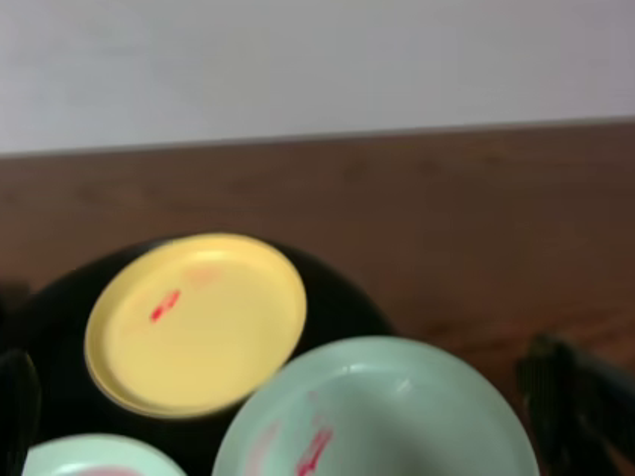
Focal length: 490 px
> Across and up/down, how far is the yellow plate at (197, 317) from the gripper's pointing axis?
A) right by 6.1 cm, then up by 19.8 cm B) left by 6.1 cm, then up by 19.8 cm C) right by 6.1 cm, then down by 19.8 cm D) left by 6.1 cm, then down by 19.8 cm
D
